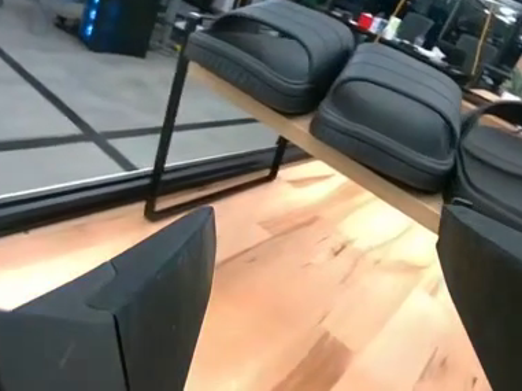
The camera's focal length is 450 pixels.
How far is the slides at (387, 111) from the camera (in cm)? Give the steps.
Physical size ≈ 8.7 cm
Edges: (333, 84), (455, 145)
Size in pixels = √((455 - 333)² + (145 - 84)²) = 136 px
Distance from the camera = focal length · physical size / size in pixels = 450 · 8.7 / 136 = 28.8 cm
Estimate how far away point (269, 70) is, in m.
0.28
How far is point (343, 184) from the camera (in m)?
0.62
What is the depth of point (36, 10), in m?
3.47
